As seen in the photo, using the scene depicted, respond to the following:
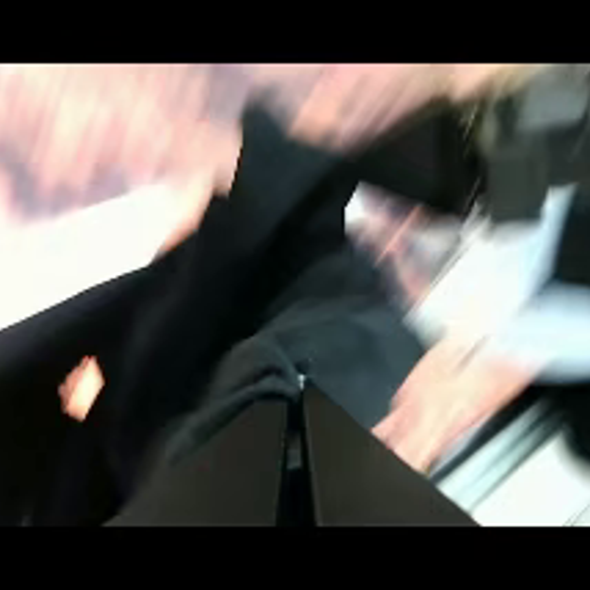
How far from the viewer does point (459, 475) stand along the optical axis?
75.6 centimetres

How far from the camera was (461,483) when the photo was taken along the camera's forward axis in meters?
0.75

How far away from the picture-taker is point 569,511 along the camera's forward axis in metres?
0.79

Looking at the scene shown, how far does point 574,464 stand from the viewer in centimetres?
83.1

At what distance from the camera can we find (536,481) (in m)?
0.79

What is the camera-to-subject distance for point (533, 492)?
0.79 metres

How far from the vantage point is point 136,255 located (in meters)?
0.70

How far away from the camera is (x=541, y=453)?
820 mm
